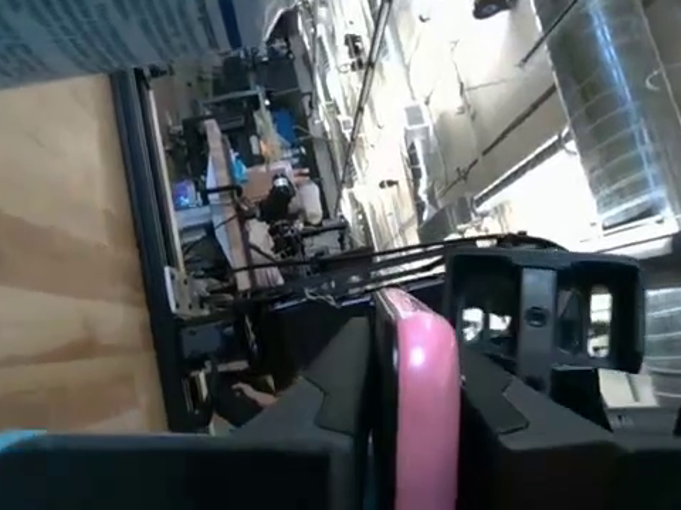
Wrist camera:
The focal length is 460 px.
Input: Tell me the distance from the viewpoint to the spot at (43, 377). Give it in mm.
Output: About 268 mm.
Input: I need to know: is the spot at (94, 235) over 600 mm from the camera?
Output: No
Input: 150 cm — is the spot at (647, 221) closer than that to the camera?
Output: No
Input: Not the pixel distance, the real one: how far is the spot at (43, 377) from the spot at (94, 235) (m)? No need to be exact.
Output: roughly 0.15 m
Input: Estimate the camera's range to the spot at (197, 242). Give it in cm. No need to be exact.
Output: Around 227 cm.
